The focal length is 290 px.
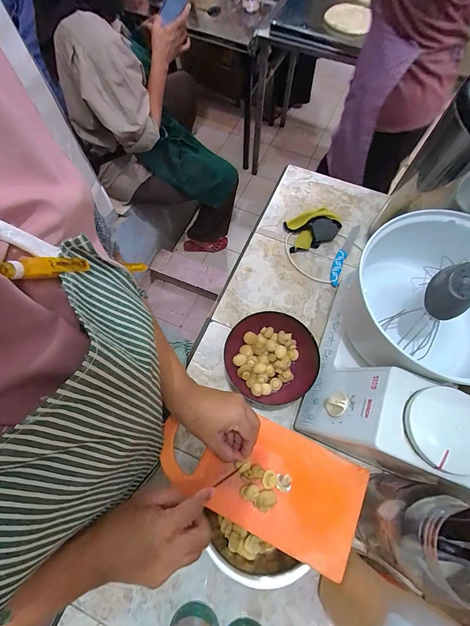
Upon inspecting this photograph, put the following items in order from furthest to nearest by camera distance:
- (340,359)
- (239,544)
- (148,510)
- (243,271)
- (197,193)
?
(197,193), (243,271), (340,359), (239,544), (148,510)

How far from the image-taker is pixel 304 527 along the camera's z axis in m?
0.396

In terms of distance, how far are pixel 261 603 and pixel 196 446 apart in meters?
0.239

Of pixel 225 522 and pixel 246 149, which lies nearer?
pixel 225 522

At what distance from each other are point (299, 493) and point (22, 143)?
0.488 meters

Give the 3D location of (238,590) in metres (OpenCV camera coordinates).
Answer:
(0.005, 0.419, 0.439)

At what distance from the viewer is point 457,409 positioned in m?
0.366

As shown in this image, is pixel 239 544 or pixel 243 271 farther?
pixel 243 271

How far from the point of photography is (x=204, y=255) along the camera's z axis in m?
1.669

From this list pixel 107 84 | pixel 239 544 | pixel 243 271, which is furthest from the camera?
pixel 107 84

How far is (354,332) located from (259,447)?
0.259 m

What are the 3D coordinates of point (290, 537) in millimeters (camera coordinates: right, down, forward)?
(74, 303, 392)

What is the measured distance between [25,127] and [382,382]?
17.82 inches

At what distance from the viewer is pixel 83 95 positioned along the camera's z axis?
74.6 centimetres

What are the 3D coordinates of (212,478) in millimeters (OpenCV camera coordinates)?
(-33, 239, 420)

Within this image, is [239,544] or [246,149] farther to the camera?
[246,149]

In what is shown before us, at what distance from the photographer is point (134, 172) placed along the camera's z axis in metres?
1.068

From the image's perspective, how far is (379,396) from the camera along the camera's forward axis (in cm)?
39.5

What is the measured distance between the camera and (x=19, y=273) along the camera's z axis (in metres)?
0.163

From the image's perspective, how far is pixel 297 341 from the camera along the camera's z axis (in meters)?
0.555

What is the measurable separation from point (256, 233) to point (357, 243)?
24.4cm

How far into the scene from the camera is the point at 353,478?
0.421 metres

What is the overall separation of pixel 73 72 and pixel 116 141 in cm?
18.3
